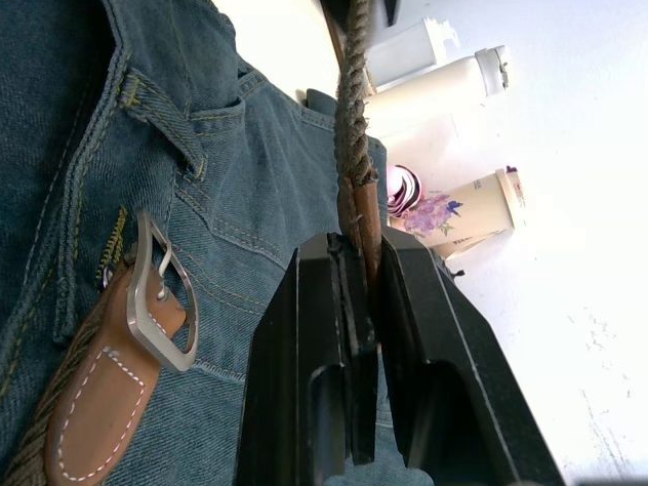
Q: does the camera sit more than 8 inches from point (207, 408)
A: No.
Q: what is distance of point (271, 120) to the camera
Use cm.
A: Approximately 28.2 centimetres.
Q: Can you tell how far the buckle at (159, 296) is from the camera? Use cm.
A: Approximately 12.6 centimetres.
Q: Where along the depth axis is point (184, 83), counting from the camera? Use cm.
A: Approximately 18.1 centimetres.
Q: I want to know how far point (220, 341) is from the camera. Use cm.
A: Approximately 16.7 centimetres.
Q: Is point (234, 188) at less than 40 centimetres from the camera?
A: Yes.
